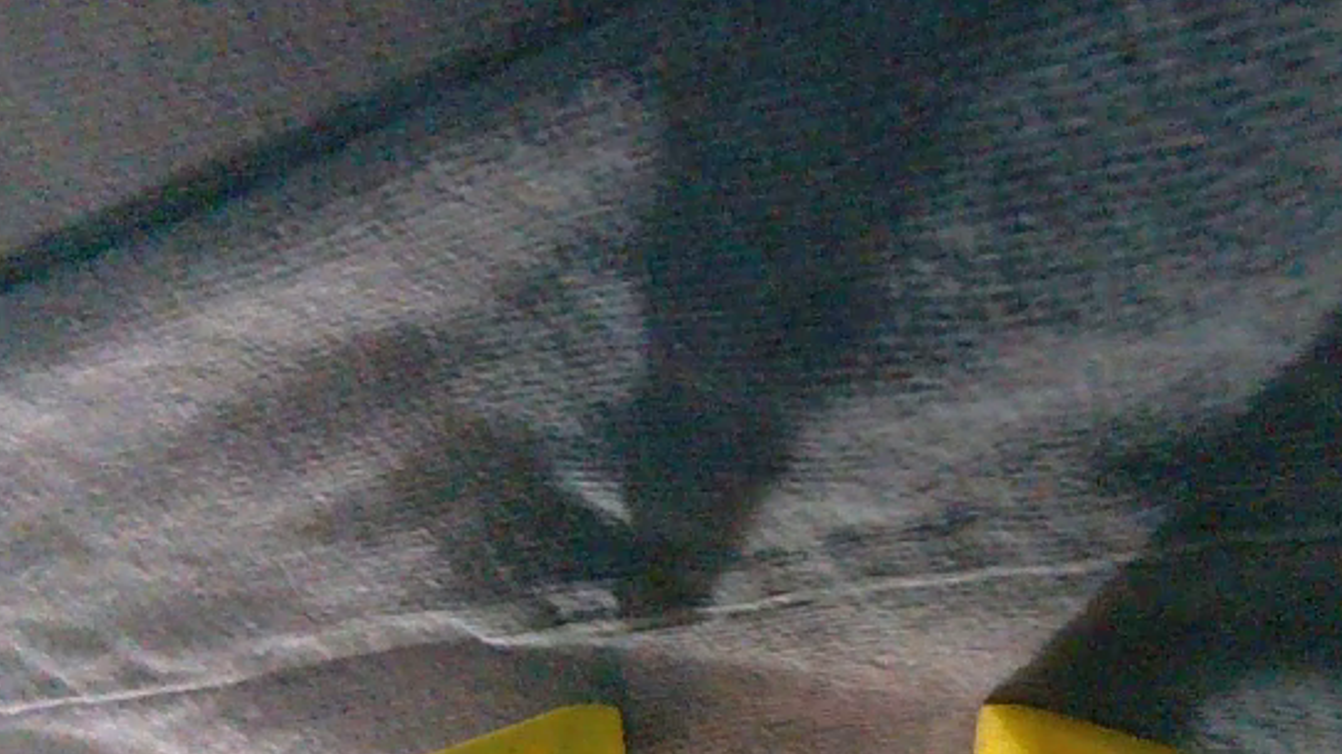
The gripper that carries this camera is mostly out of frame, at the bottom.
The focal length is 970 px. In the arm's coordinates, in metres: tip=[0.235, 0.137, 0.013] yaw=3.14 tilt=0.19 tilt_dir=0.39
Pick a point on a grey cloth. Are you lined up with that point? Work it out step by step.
Grey cloth: at (1031, 285)
Spot straight below the gripper: (807, 713)
Offset right in the image ≈ 0.016 m
Offset up in the image ≈ 0.049 m
Image right, in the arm's axes = (cos(yaw), sin(yaw)) = (cos(3.14), sin(3.14)) = (-1.000, 0.002)
Image up, in the arm's axes = (-sin(yaw), cos(yaw)) = (-0.002, -1.000)
Move = offset right × image right + offset up × image up = 0.016 × (-1.000, 0.002) + 0.049 × (-0.002, -1.000) = (-0.016, -0.049) m
Target = tip + move = (0.235, 0.137) + (-0.016, -0.049) = (0.219, 0.088) m
Length of the move = √((-0.016)² + (-0.049)²) = 0.052 m
Lined up (within 0.02 m)? 0.052 ≥ 0.02, so no
